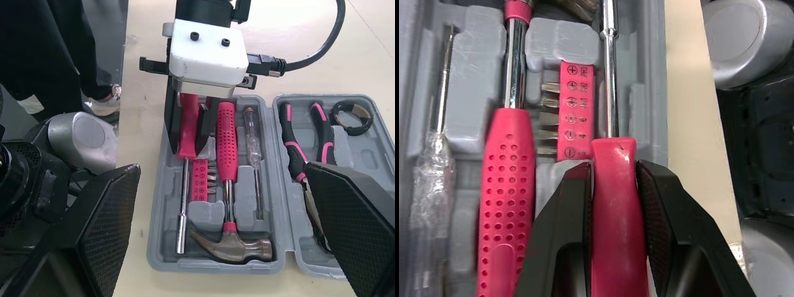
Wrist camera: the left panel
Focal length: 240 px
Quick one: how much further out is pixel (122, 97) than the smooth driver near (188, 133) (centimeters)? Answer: 8.8
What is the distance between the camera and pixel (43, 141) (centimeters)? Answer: 36.7
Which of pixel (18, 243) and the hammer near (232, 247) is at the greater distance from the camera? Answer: pixel (18, 243)
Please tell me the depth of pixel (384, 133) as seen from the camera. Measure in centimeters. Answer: 26.0
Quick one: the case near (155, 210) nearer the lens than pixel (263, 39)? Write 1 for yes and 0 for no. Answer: 1
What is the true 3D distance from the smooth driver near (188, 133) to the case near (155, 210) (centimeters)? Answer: 8.0
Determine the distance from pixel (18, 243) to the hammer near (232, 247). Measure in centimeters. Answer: 23.6
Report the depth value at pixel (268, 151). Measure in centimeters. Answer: 25.2
